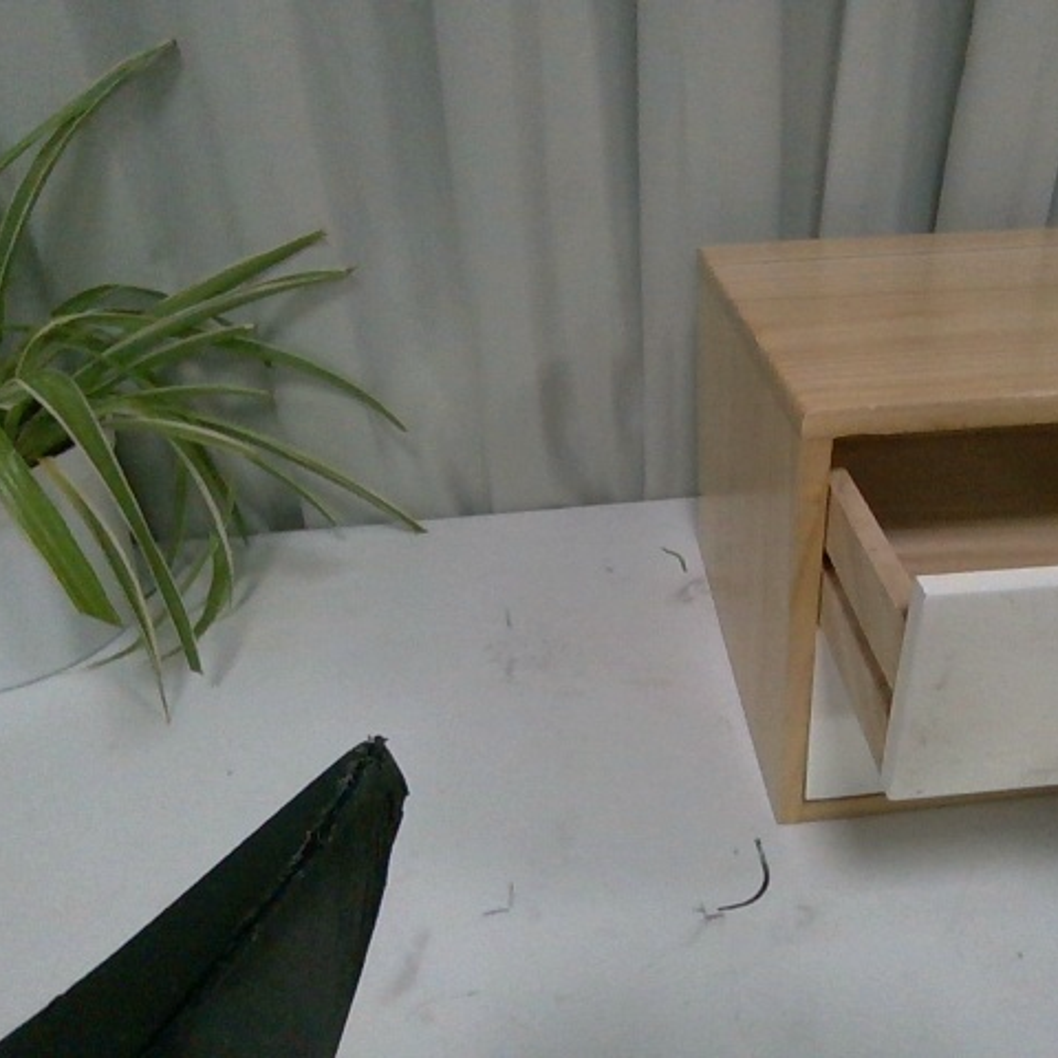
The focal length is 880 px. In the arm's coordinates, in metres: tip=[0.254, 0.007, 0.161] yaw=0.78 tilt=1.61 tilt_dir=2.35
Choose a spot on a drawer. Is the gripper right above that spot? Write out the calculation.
Drawer: at (1023, 673)
Going straight down, the gripper lands: below the picture
Gap right in the picture ≈ 0.098 m
Gap up in the picture ≈ 0.119 m
Picture right, in the arm's axes = (cos(yaw), sin(yaw)) = (cos(0.78), sin(0.78)) = (0.711, 0.703)
Picture up, in the arm's axes = (-sin(yaw), cos(yaw)) = (-0.703, 0.711)
Move = gap right × picture right + gap up × picture up = 0.098 × (0.711, 0.703) + 0.119 × (-0.703, 0.711) = (-0.014, 0.154) m
New position = tip + move = (0.254, 0.007) + (-0.014, 0.154) = (0.240, 0.161) m
Length of the move = √((-0.014)² + 0.154²) = 0.155 m
Lined up (within 0.02 m)? 0.155 ≥ 0.02, so no
